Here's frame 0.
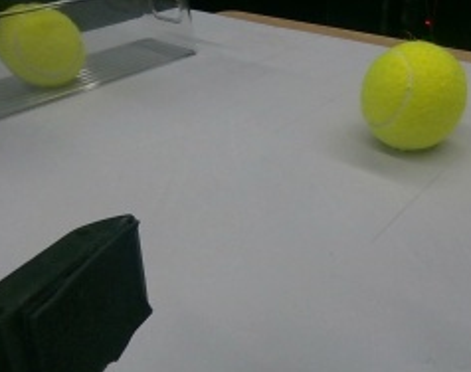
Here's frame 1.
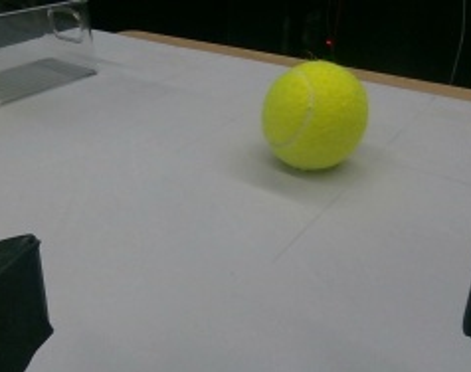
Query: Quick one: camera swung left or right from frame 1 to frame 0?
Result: Left
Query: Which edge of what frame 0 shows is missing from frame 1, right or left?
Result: Left
